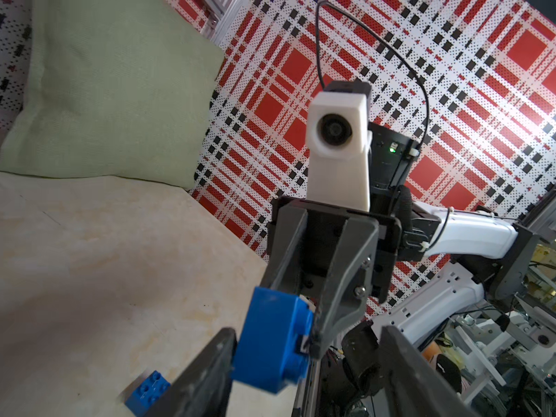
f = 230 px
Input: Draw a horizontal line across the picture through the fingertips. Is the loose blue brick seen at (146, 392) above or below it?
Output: below
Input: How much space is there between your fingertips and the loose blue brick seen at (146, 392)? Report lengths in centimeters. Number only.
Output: 27.2
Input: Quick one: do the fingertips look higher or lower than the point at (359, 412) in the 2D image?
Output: higher
